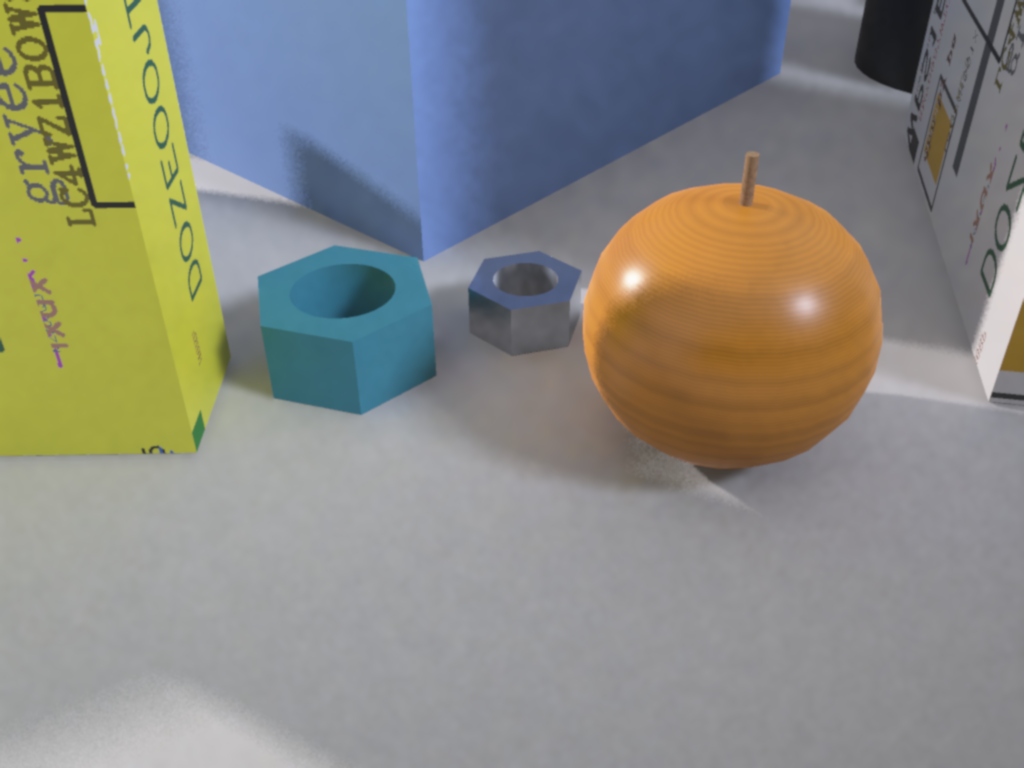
Depth-wise, the nut at column 351, row 347 or the surface at column 662, row 263: which comes first?
Answer:
the surface at column 662, row 263
When you look at this photo, can you tell me which of the two, the surface at column 113, row 12 or the surface at column 568, row 477, is positioned farther away from the camera that took it?
Answer:
the surface at column 568, row 477
Depth of the surface at column 224, row 375 minus depth of the surface at column 880, row 326?
Answer:
~4.9 centimeters
What's the camera's distance to the surface at column 767, row 266?
Answer:
~18.4 centimeters
Work out how far the surface at column 693, row 521 is from the camera's viewpoint.
Answer:
~20.5 centimeters
